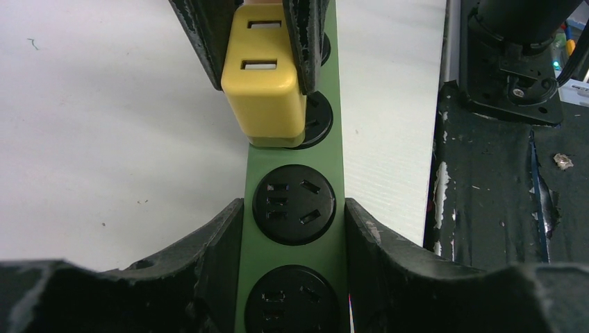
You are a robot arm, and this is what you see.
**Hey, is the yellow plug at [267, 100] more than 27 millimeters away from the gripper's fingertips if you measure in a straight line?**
yes

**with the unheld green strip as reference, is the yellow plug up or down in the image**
up

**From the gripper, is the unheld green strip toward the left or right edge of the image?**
left

